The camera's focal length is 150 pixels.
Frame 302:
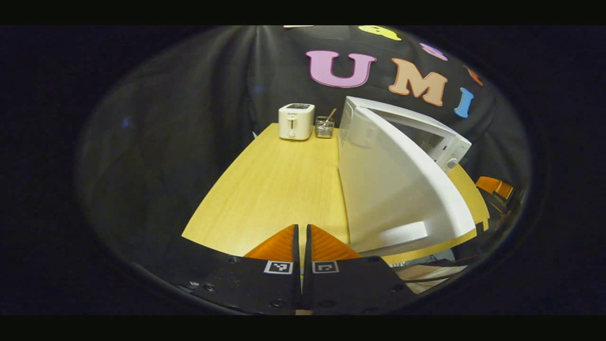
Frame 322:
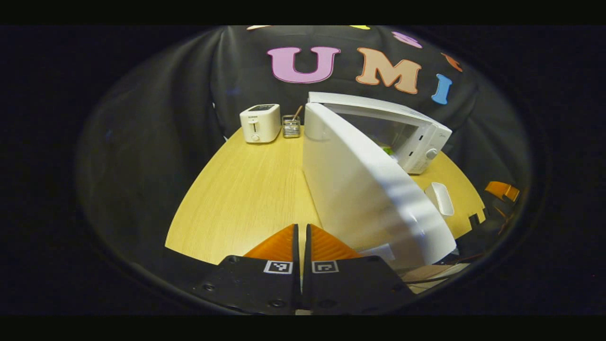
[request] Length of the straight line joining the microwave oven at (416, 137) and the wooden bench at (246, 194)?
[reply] 50.6 cm.
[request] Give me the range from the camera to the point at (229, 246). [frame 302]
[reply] 23.6 cm.
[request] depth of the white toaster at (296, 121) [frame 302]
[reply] 53.0 cm.
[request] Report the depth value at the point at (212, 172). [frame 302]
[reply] 55.0 cm.
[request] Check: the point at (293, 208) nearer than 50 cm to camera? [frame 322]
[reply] Yes.
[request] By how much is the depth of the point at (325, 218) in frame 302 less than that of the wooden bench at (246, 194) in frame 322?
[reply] 5.1 cm.
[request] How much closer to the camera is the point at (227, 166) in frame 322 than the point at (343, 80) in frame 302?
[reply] 10.4 cm.
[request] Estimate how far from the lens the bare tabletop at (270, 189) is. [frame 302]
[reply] 37.6 cm.
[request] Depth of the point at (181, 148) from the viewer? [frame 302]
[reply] 36.7 cm.
